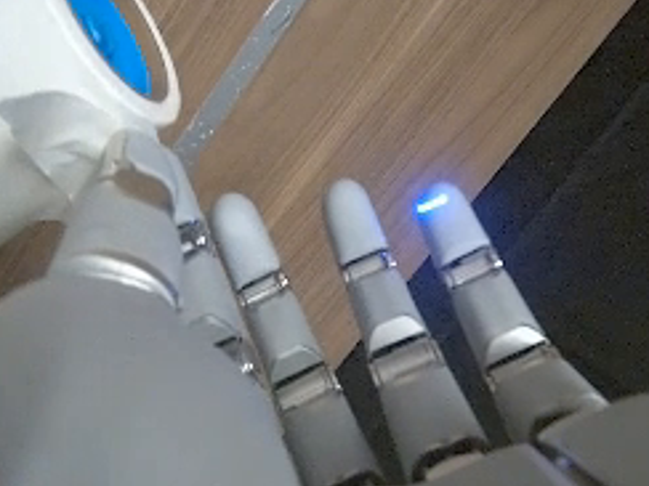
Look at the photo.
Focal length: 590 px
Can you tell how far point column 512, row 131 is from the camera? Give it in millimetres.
It's about 579 millimetres away.
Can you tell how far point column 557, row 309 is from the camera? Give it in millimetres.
It's about 480 millimetres away.
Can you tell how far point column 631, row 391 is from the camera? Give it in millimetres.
It's about 419 millimetres away.
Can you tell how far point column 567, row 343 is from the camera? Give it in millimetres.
It's about 462 millimetres away.
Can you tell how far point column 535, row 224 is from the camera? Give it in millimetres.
It's about 531 millimetres away.
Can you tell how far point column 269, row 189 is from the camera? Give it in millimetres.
It's about 473 millimetres away.
